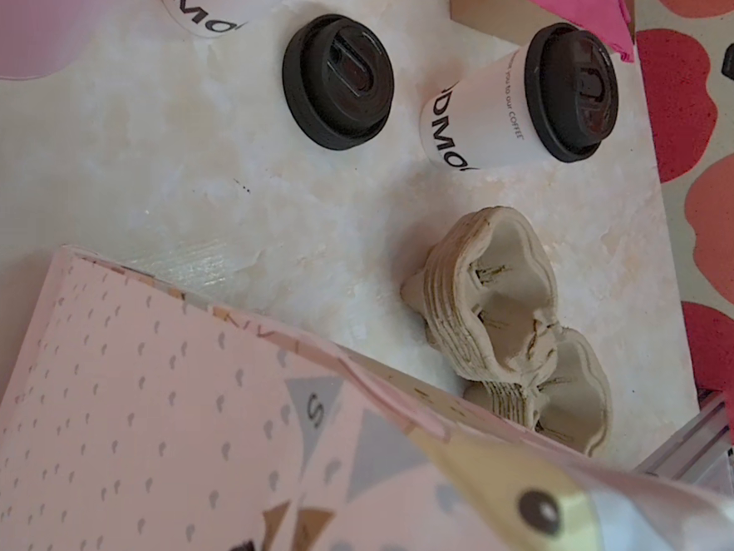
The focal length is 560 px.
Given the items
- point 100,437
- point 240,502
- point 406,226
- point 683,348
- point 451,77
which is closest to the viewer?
point 240,502

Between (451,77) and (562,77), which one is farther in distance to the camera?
(451,77)

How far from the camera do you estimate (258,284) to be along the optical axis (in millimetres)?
365

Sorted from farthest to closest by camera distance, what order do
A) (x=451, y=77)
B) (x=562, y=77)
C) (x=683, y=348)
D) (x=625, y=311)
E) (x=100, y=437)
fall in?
(x=683, y=348), (x=625, y=311), (x=451, y=77), (x=562, y=77), (x=100, y=437)

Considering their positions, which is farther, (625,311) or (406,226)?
(625,311)

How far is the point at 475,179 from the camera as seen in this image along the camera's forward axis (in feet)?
1.731

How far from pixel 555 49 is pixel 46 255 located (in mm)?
343

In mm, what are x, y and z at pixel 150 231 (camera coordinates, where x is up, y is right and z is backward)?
(24, -130, -314)

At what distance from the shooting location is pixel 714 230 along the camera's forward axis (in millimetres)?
803

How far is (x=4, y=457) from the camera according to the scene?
8.46 inches

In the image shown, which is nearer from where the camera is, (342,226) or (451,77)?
(342,226)

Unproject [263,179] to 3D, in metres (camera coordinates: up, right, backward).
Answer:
(0.061, -0.072, -0.372)

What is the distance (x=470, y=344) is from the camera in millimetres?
411

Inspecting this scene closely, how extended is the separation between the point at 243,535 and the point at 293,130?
1.072 feet

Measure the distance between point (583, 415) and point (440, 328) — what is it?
0.169 metres

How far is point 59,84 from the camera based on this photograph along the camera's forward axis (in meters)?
0.281

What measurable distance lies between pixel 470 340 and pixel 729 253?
1.777 ft

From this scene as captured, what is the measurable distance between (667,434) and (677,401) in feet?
0.143

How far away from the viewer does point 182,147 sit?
33.1 centimetres

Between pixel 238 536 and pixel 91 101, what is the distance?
0.897 feet

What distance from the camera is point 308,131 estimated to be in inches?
15.56

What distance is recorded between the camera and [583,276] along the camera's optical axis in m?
0.636

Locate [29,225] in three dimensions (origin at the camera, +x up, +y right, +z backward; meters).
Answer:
(0.024, -0.180, -0.267)
